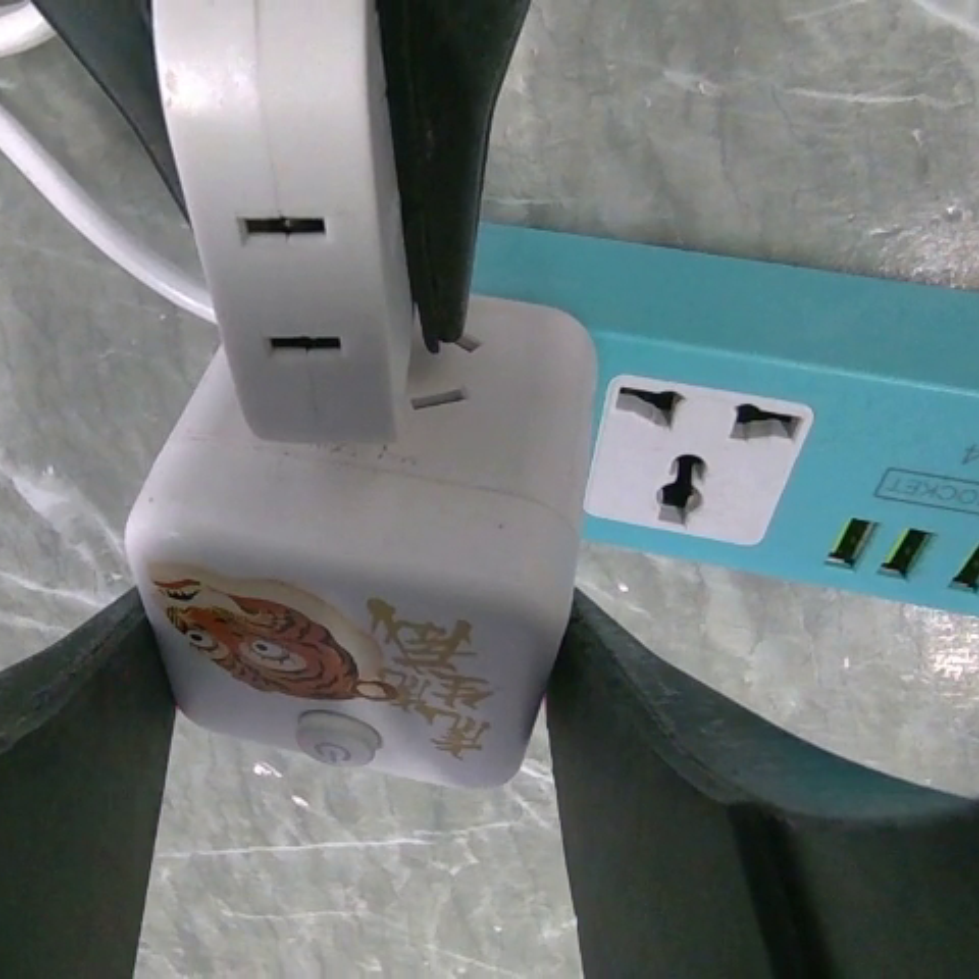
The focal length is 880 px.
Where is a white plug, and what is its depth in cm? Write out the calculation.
Location: (355, 570)
Edges: (144, 487), (576, 559)
Apparent size = √((576 - 144)² + (559 - 487)²) = 438 px
Actual size ≈ 5.6 cm
Depth = focal length · actual size / apparent size = 880 · 5.6 / 438 = 11.3 cm
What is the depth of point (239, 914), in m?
0.260
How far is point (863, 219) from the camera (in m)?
0.174
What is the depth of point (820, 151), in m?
0.172
